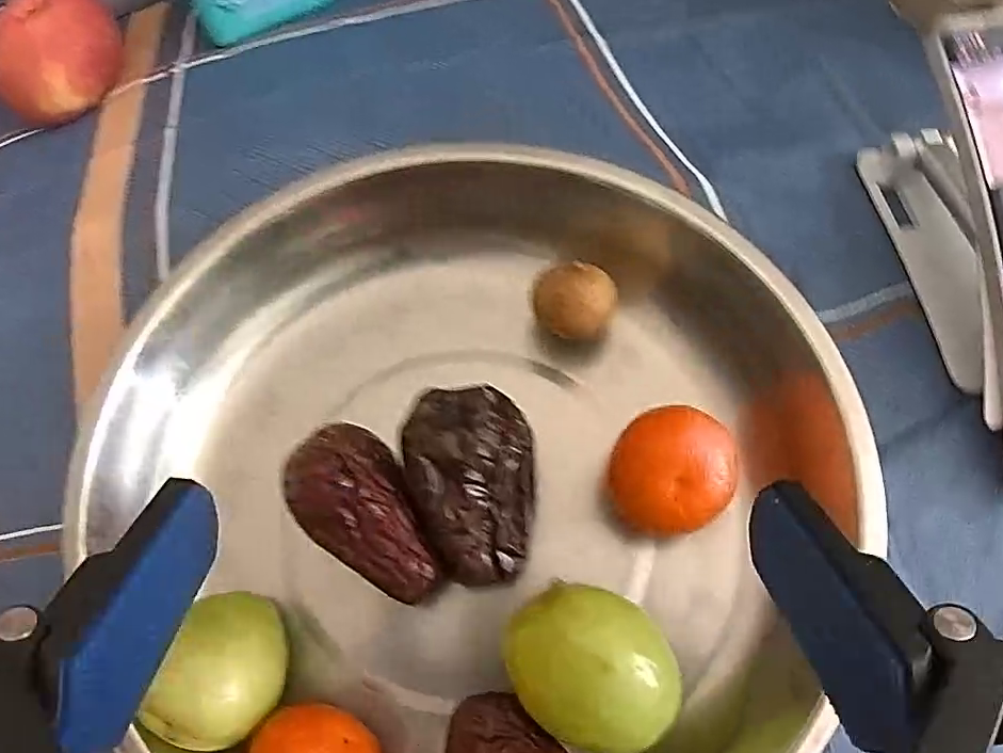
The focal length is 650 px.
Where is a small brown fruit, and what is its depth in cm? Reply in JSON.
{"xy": [573, 295], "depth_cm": 19.3}
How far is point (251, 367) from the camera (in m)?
0.207
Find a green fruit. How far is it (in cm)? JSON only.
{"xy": [591, 667], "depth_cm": 13.0}
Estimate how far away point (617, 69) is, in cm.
26.7
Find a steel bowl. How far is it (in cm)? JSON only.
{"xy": [377, 282], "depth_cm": 21.9}
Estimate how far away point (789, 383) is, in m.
0.172
